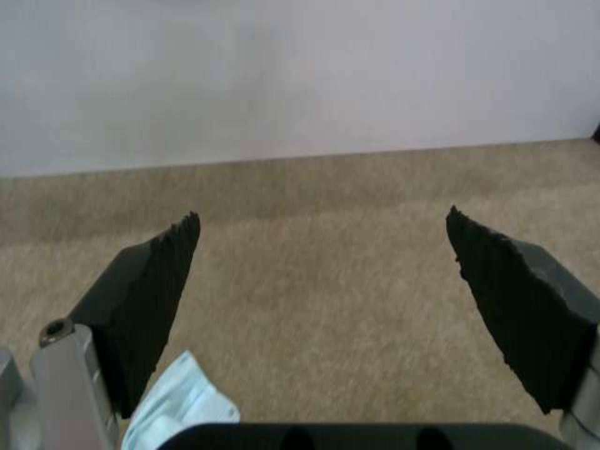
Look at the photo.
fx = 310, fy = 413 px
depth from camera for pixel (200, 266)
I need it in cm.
roughly 40.9 centimeters
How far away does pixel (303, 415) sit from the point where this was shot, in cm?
roughly 31.6 centimeters
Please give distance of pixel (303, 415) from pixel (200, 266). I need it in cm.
roughly 19.7 centimeters
